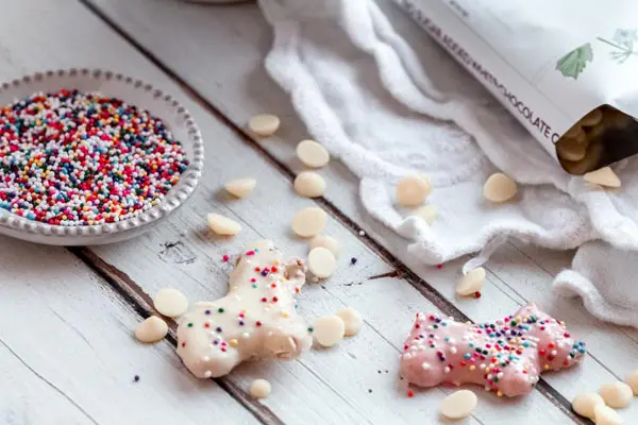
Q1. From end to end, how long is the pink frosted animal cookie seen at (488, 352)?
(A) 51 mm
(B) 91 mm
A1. A

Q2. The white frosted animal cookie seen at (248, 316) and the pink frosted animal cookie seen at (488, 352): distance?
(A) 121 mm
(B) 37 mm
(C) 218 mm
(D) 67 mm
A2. D

